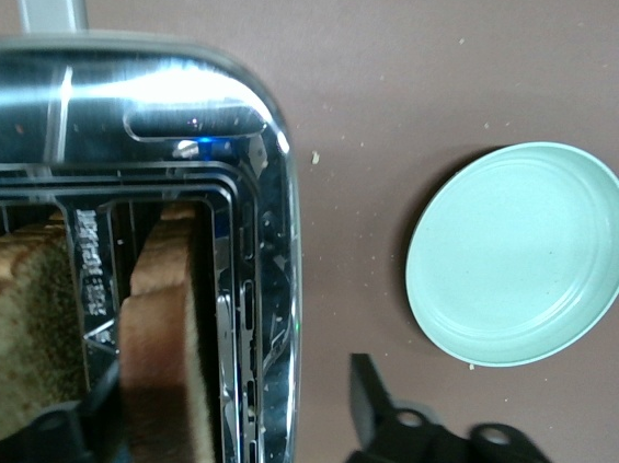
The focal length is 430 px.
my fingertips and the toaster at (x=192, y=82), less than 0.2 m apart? Yes
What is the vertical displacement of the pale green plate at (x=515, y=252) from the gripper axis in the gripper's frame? Looks like 0.005 m up.
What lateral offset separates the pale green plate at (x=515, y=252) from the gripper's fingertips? Close to 0.223 m to the right.
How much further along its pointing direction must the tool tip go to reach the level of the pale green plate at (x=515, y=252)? Still 0.207 m.
